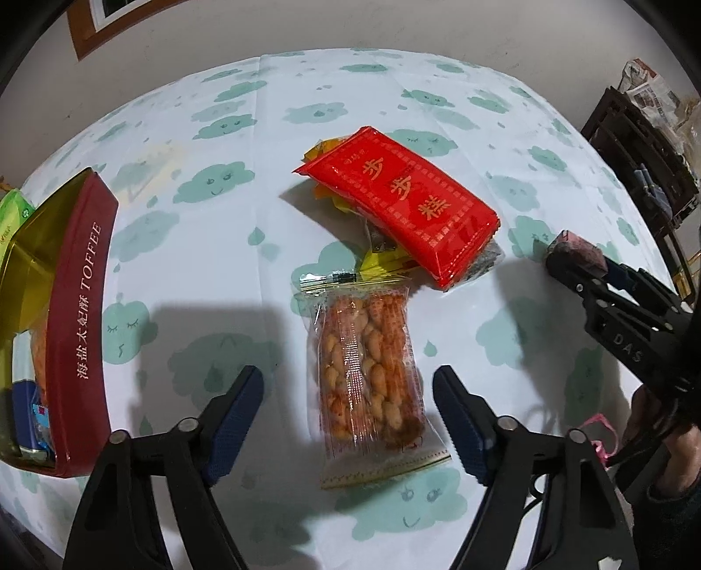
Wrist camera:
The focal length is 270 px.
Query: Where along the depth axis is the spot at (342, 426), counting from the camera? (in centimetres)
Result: 10.7
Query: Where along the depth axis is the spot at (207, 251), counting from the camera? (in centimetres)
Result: 15.5
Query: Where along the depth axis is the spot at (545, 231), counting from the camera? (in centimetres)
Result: 18.0
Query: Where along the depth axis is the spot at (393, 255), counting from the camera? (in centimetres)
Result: 14.6
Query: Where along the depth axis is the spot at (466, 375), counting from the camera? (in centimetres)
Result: 13.4
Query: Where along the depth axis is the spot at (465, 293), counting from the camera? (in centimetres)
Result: 15.3
